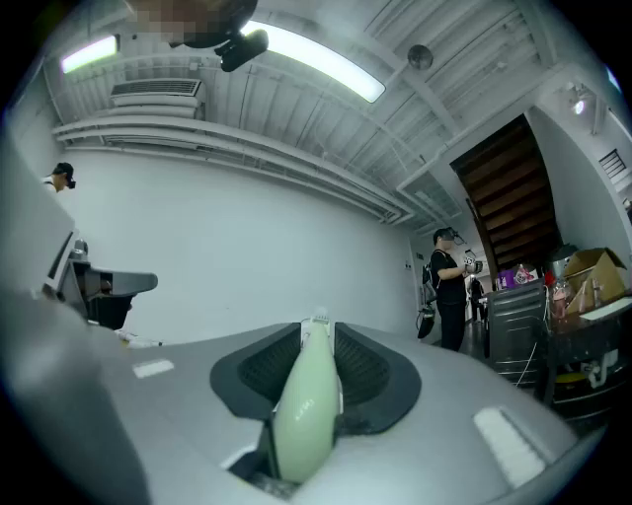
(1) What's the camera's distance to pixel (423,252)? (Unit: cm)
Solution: 293.0
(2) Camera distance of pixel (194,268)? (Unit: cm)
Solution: 102.7
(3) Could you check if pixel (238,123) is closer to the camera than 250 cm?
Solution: Yes.
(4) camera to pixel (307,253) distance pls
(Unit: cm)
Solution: 158.6
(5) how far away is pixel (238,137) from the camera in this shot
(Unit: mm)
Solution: 1138
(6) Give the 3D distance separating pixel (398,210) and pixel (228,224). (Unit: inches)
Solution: 93.5
